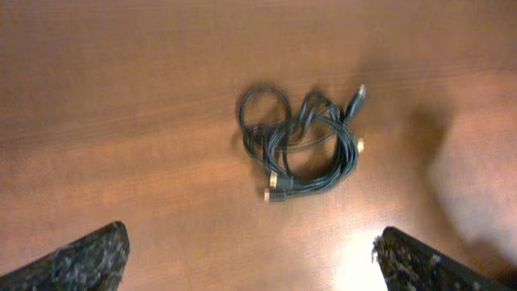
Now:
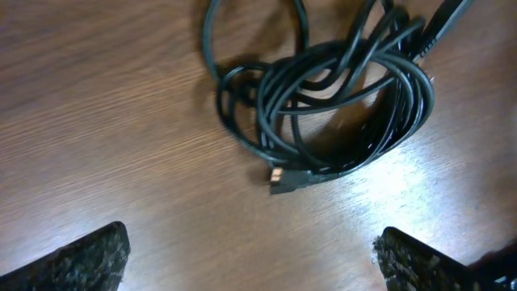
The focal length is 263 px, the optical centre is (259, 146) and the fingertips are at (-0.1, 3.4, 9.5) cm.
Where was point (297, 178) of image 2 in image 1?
[286, 183]
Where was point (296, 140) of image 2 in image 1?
[286, 169]
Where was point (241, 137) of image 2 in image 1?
[256, 157]
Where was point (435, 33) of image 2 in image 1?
[348, 114]
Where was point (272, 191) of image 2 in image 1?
[269, 199]
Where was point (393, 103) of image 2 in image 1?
[338, 149]
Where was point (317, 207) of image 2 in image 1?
[302, 221]
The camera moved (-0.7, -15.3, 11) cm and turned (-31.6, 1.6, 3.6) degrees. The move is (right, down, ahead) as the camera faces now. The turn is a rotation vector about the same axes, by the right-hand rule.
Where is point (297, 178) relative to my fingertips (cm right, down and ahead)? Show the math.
Match in image 1: (286, 183)
Lens distortion: small
Without the rotation = (286, 183) rotated by (31.6, -1.6, -3.6) degrees = (278, 30)
Parallax in y = 30 - 178 = -148 px
Pixels from centre = 30 - 146 = -116 px
Depth = (focal length * move down - pixels from centre * move ahead) / parallax = (263 * (-15.3) - (-116) * 11) / (-148) = (-4023.9 - (-1276)) / (-148) = -2747.9 / (-148) = 18.6 cm
Right of the camera = (x - centre x) * depth / focal length = (297 - 259) * 18.6 / 263 = 2.7 cm
Down from the camera = (y - centre y) * depth / focal length = (178 - 146) * 18.6 / 263 = 2.3 cm
Offset = (right, down, depth) - fingertips = (2.7, 2.3, 18.6) - (-0.1, 3.4, 9.5) = (2.8, -1.1, 9.1) cm
Between the fingers? no
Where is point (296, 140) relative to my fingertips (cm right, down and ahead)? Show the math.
Match in image 1: (286, 169)
Lens distortion: small
Without the rotation = (286, 169) rotated by (31.6, -1.6, -3.6) degrees = (278, 13)
Parallax in y = 13 - 140 = -127 px
Pixels from centre = 13 - 146 = -133 px
Depth = (focal length * move down - pixels from centre * move ahead) / parallax = (263 * (-15.3) - (-133) * 11) / (-127) = (-4023.9 - (-1463)) / (-127) = -2560.9 / (-127) = 20.2 cm
Right of the camera = (x - centre x) * depth / focal length = (296 - 259) * 20.2 / 263 = 2.8 cm
Down from the camera = (y - centre y) * depth / focal length = (140 - 146) * 20.2 / 263 = -0.5 cm
Offset = (right, down, depth) - fingertips = (2.8, -0.5, 20.2) - (-0.1, 3.4, 9.5) = (2.9, -3.9, 10.7) cm
Between the fingers? no
